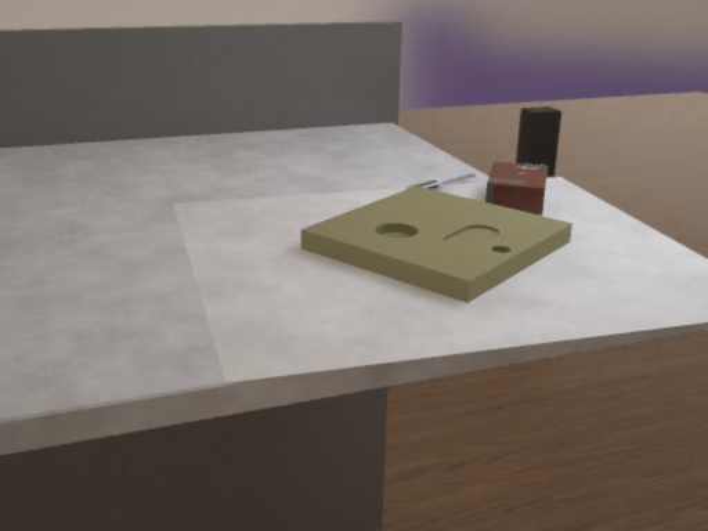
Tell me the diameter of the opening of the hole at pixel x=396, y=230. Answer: ~5 cm.
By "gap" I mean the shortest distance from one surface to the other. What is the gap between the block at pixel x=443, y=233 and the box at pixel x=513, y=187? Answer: ~2 cm.
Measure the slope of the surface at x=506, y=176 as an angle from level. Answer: ~0 degrees.
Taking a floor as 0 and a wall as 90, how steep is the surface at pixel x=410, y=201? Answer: ~0 degrees.
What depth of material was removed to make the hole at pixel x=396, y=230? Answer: ~1 cm.
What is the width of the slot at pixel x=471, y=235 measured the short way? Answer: ~4 cm.
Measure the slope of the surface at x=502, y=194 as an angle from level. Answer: ~90 degrees.
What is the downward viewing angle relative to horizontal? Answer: ~22 degrees.
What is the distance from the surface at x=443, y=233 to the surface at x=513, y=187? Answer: ~16 cm.
